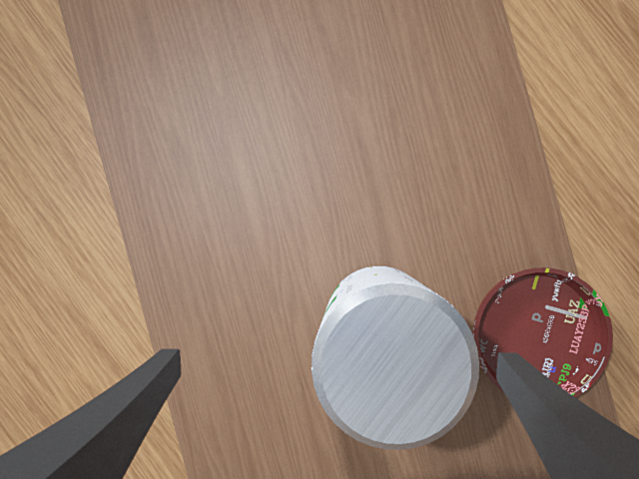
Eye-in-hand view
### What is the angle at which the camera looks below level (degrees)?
~86 degrees

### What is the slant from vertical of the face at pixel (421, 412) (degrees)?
~90 degrees

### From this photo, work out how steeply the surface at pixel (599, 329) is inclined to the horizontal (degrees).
~76 degrees

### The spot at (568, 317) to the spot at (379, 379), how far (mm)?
~170 millimeters

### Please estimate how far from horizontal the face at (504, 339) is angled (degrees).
~0 degrees

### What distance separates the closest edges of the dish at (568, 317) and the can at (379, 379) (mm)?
~23 millimeters

